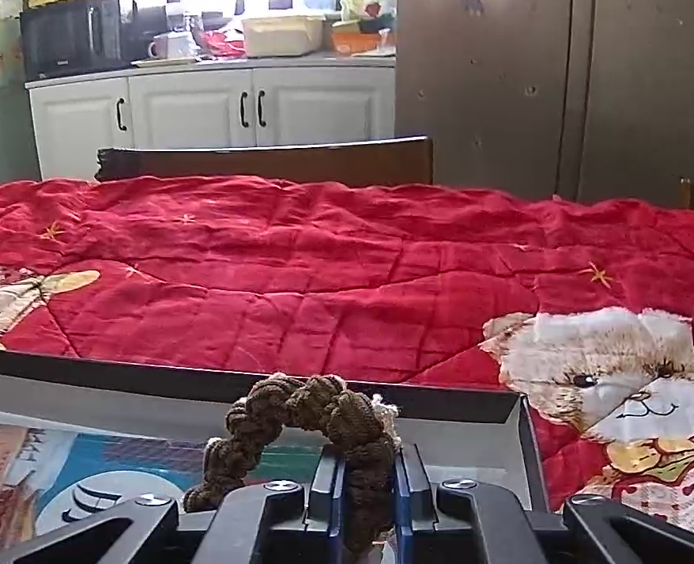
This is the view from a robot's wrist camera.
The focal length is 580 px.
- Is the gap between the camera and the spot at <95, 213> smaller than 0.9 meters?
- yes
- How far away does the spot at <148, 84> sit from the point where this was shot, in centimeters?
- I'd say 178.9 centimeters.
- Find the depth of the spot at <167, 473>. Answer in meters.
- 0.234 meters or so.
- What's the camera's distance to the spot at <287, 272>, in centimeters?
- Maybe 42.0 centimeters.
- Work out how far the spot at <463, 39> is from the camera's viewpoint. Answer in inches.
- 48.8 inches.
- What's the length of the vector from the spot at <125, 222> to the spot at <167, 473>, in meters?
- My estimate is 0.334 meters.
